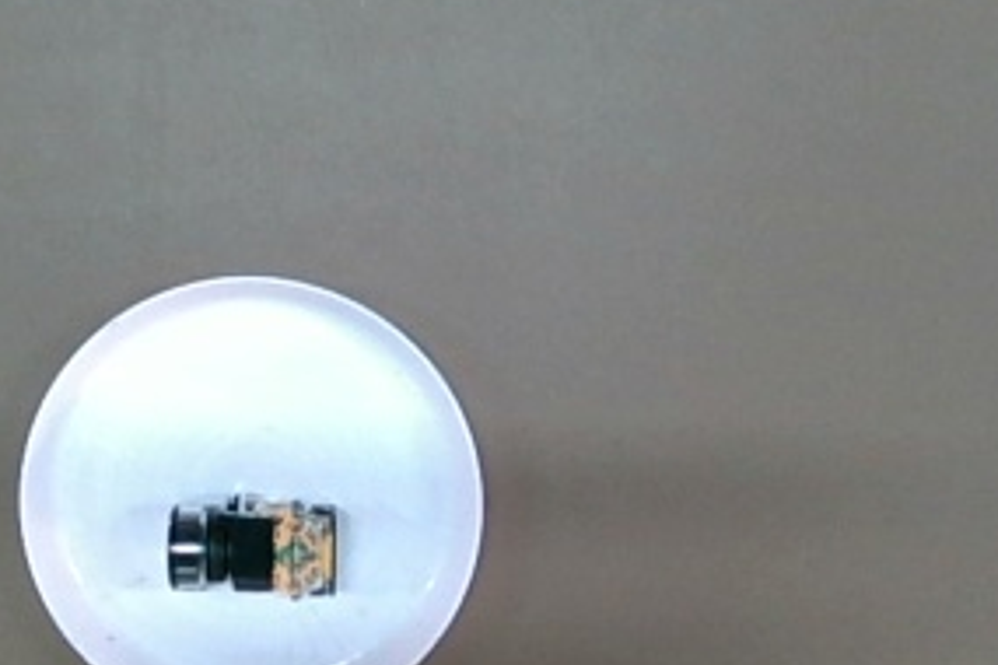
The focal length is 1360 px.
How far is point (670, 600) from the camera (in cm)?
56.5
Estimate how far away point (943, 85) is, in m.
0.54
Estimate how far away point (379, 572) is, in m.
0.56
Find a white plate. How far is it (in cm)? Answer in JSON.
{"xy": [264, 386], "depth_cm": 54.8}
